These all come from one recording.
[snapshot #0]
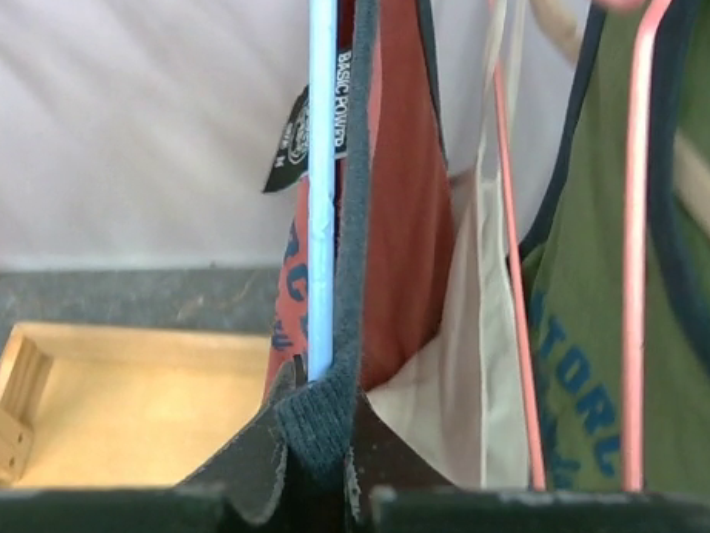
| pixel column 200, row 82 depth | 49.1 cm |
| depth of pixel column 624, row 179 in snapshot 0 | 28.1 cm |
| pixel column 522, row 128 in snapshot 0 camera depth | 54.1 cm |
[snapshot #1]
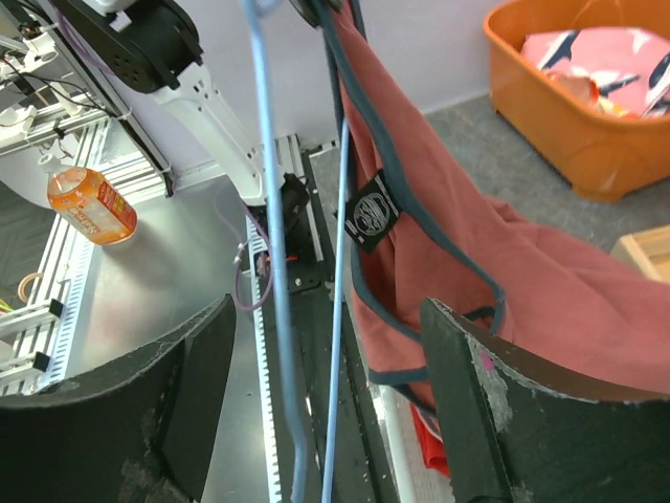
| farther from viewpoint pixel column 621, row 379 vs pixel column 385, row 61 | pixel column 385, row 61 |
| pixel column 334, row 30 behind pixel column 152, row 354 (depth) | 10.7 cm |
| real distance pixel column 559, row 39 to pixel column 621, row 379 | 61.5 cm |
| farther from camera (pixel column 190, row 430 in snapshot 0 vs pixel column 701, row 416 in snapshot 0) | pixel column 190, row 430 in snapshot 0 |
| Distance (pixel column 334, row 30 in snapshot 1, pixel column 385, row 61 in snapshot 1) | 68.4 cm |
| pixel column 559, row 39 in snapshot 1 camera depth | 70.1 cm |
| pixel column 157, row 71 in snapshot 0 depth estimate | 48.2 cm |
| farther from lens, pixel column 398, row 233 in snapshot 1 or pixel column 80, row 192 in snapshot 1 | pixel column 80, row 192 in snapshot 1 |
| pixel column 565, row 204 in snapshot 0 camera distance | 32.5 cm |
